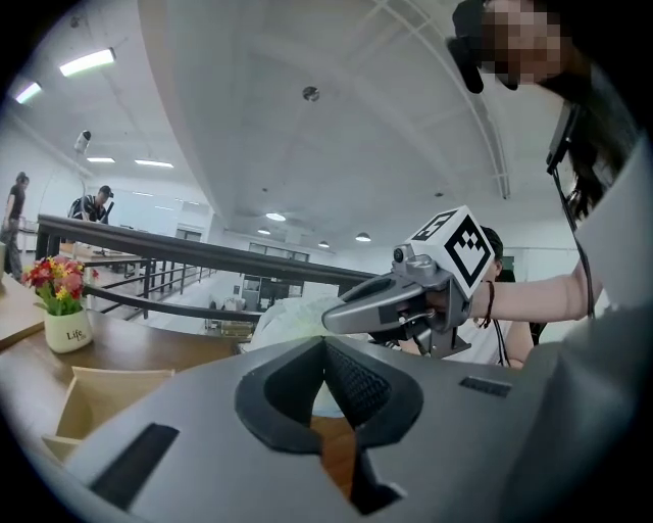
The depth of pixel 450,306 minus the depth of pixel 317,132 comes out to -2.24 m.
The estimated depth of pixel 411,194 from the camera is 3.41 m.
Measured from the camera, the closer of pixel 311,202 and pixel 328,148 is pixel 328,148.
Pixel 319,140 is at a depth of 2.54 m.
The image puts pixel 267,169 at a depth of 3.37 m.
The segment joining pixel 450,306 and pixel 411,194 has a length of 4.26 m.
